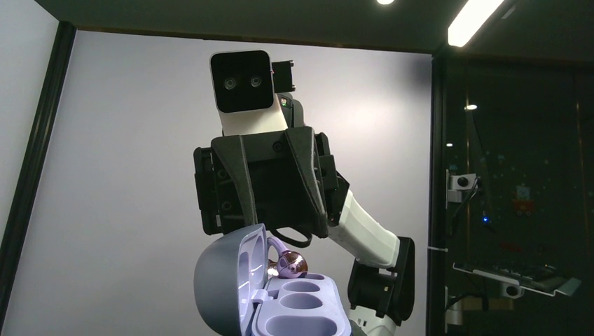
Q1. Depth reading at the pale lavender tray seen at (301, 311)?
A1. 8.1 centimeters.

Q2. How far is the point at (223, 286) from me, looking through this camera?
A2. 7.8 centimeters.

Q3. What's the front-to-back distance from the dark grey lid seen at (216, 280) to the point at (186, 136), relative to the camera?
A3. 69.6 centimeters.

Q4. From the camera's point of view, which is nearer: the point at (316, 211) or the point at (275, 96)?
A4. The point at (316, 211).

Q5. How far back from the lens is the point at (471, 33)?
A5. 66.0 centimeters.

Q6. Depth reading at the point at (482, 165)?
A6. 57.9 centimeters.

